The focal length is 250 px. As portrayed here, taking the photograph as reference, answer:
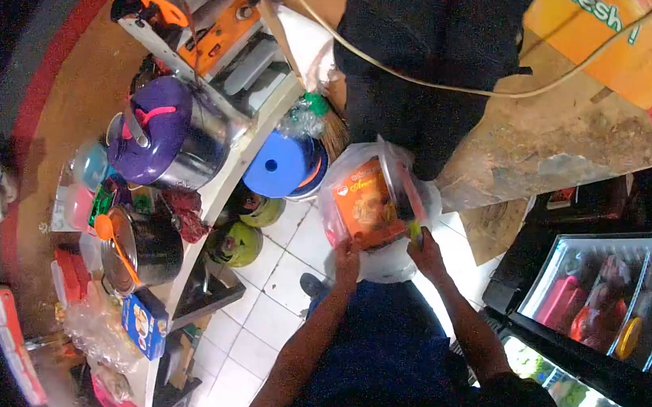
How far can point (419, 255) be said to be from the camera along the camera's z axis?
1.680 ft

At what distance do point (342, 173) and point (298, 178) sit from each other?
218mm

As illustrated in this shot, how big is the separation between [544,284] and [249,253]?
1.499 m

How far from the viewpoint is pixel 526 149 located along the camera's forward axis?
1.166 ft

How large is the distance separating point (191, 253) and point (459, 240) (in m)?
1.275

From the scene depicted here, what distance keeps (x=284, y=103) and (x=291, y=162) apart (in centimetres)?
19.3

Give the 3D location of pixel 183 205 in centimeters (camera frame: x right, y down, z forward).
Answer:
(-42.1, 0.1, 63.5)

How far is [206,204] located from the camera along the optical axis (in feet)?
2.117

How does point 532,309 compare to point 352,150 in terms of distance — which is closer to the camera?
point 352,150

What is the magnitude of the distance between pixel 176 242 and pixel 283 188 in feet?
1.283

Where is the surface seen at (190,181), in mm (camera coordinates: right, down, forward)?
(-349, -59, 563)

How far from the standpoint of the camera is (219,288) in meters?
1.189

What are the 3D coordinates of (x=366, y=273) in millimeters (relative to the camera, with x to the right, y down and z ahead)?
(101, 179, 609)

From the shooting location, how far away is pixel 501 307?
91.0 centimetres

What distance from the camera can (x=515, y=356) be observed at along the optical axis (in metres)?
0.689

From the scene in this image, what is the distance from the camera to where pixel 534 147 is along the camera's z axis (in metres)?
0.331

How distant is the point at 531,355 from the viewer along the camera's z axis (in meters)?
0.606

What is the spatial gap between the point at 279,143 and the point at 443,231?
986 millimetres

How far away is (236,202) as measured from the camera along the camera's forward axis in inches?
43.77
